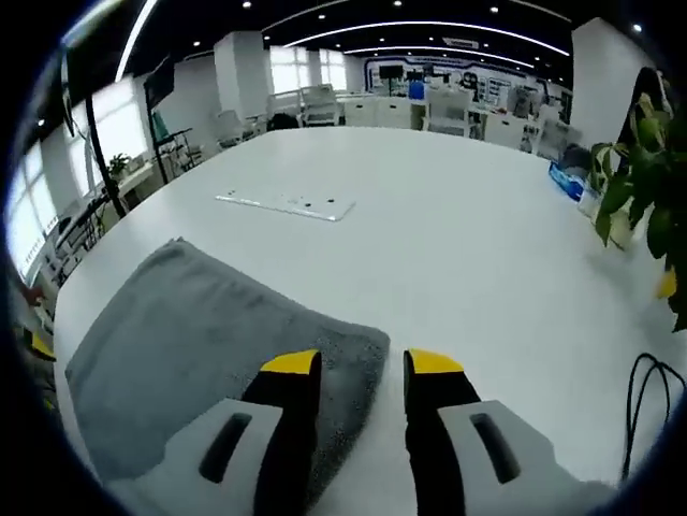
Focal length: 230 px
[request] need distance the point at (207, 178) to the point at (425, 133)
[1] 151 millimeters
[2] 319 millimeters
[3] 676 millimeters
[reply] 3
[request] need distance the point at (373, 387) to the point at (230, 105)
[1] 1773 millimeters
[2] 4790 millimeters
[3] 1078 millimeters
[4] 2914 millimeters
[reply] 2
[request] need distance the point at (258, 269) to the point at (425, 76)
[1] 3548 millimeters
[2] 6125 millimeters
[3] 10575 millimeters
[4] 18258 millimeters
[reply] 2
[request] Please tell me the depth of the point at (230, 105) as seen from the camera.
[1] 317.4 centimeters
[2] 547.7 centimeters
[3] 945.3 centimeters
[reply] 1
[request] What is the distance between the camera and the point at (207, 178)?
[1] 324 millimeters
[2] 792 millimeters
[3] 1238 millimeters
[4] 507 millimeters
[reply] 4
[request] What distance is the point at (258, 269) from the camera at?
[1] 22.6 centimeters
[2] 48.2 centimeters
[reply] 1
